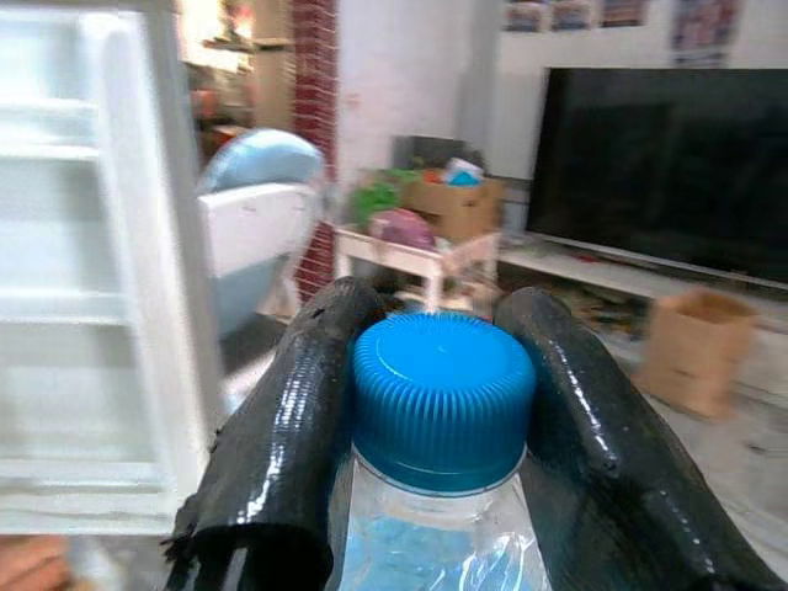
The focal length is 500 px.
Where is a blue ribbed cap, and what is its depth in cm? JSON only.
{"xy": [445, 382], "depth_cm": 7.0}
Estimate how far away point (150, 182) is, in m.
0.580
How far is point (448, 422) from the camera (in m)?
0.067
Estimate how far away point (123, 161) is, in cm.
54.2
